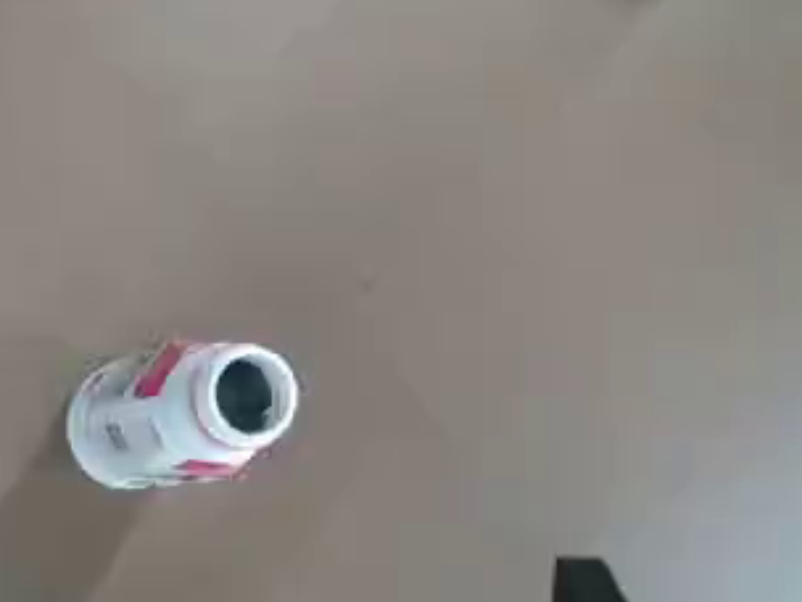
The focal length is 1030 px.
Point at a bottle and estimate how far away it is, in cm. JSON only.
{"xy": [180, 410], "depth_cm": 39.5}
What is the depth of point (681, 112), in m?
0.77
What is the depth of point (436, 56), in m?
0.69
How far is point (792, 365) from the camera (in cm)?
76.1
